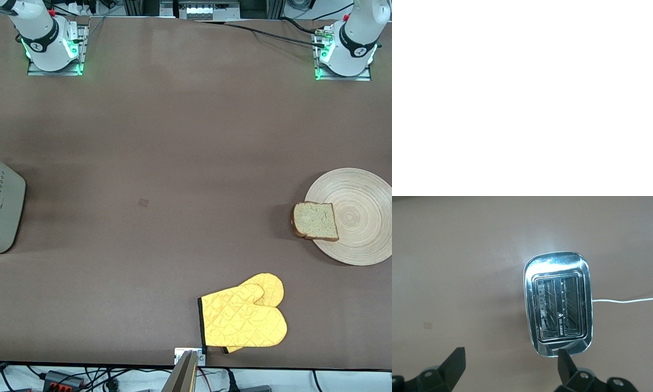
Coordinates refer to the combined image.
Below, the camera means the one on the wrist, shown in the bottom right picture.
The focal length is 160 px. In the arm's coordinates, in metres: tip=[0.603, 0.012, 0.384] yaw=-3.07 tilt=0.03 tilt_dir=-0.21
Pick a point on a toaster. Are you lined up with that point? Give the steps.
Toaster: at (558, 304)
Going straight down, the gripper lands at: (522, 299)
Gap right in the picture ~ 0.089 m
Gap up in the picture ~ 0.014 m (as if seen from straight overhead; perspective puts the point's pixel below the landing spot)
Picture right, in the arm's axes = (cos(yaw), sin(yaw)) = (cos(-3.07), sin(-3.07)) = (-0.997, -0.072)
Picture up, in the arm's axes = (-sin(yaw), cos(yaw)) = (0.072, -0.997)
Move = gap right * picture right + gap up * picture up = 0.089 * (-0.997, -0.072) + 0.014 * (0.072, -0.997) = (-0.088, -0.020) m
Goal = tip + move = (0.603, 0.012) + (-0.088, -0.020) = (0.515, -0.008) m
Distance to move = sqrt((-0.088)**2 + (-0.020)**2) = 0.090 m
Lined up (within 0.02 m)? 0.090 >= 0.02, so no
